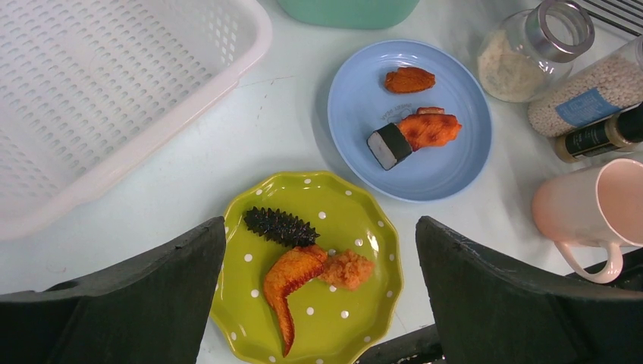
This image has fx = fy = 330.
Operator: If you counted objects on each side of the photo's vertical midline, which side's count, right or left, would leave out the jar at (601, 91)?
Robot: left
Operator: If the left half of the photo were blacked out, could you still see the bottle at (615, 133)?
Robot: yes
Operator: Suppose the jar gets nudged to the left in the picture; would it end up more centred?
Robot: yes
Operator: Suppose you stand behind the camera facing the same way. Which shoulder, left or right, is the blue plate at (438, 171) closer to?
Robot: right
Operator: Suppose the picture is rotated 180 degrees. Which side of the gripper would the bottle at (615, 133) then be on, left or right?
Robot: left
